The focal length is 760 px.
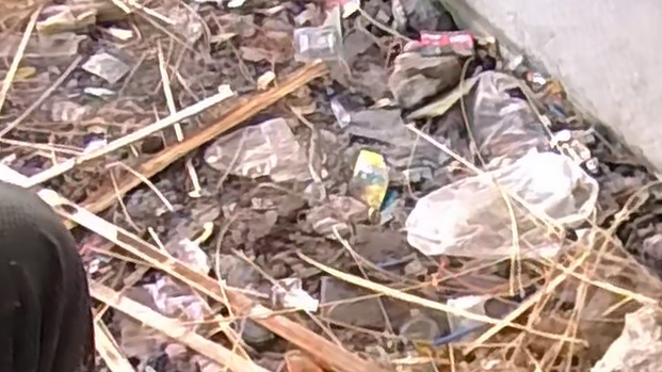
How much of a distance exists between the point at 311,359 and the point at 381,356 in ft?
0.292

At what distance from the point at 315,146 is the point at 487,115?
26.3cm

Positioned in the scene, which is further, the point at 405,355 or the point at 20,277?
the point at 405,355

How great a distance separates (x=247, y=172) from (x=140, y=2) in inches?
16.42

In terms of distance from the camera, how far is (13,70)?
1.163m

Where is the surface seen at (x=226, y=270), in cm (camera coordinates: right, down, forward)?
(-13.2, 10.5, 96.9)

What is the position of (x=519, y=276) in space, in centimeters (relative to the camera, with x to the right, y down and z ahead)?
(23.4, 11.1, 96.5)

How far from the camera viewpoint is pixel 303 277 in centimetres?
96.7

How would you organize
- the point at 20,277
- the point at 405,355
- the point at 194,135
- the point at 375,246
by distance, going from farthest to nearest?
the point at 194,135, the point at 375,246, the point at 405,355, the point at 20,277

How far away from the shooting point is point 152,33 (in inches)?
49.55

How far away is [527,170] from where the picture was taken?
1047 millimetres

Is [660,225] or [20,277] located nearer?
[20,277]

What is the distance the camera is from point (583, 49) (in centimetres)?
108.2

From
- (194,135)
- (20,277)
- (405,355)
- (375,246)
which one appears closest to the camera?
(20,277)

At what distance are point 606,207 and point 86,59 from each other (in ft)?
2.648

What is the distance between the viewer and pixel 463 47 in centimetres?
122.9

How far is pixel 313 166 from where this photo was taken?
1.113 meters

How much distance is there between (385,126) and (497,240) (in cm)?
28.0

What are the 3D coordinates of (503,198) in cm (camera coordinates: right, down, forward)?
(22.9, 1.5, 102.3)

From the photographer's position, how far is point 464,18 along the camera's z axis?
1.315m

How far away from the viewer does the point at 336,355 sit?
0.883m

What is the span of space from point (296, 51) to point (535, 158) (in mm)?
438

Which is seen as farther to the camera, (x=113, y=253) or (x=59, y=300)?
(x=113, y=253)
